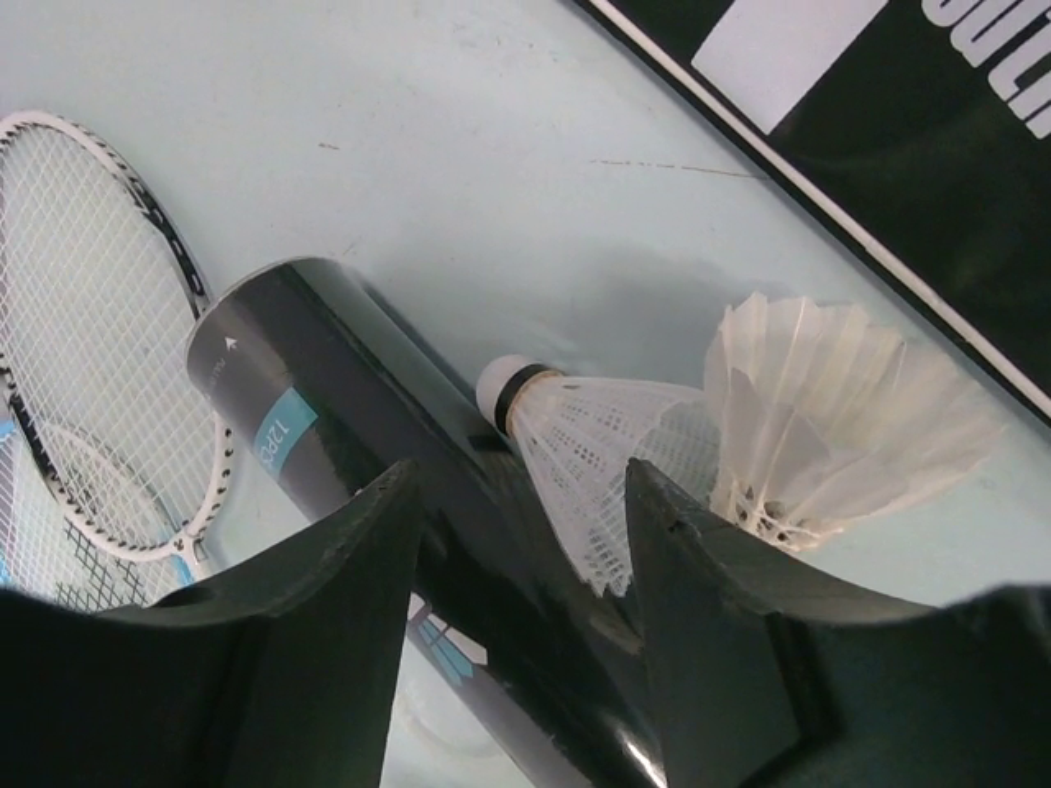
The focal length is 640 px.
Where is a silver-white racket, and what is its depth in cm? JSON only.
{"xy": [104, 296], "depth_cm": 32.9}
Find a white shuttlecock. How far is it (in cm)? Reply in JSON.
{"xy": [578, 427], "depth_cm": 17.4}
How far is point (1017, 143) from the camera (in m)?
0.13
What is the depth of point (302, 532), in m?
0.10
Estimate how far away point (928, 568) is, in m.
0.18
